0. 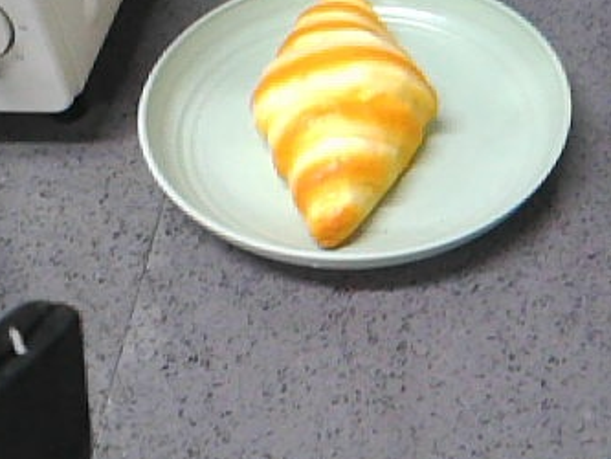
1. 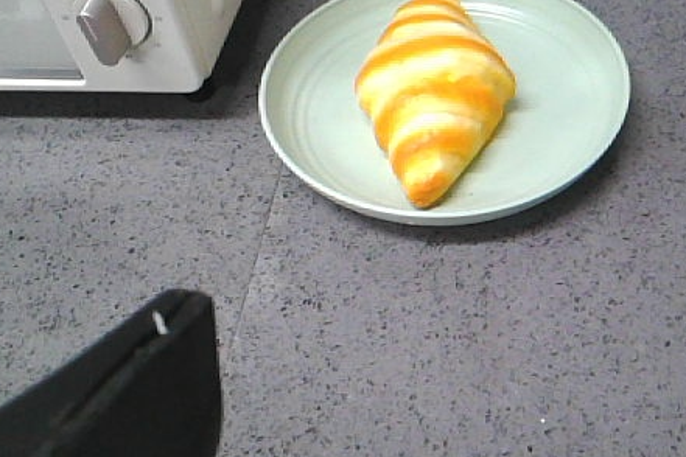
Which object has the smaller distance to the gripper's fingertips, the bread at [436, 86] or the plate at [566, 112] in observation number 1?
The bread.
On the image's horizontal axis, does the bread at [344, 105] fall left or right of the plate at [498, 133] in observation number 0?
Left.
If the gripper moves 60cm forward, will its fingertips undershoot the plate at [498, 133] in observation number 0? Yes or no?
No.
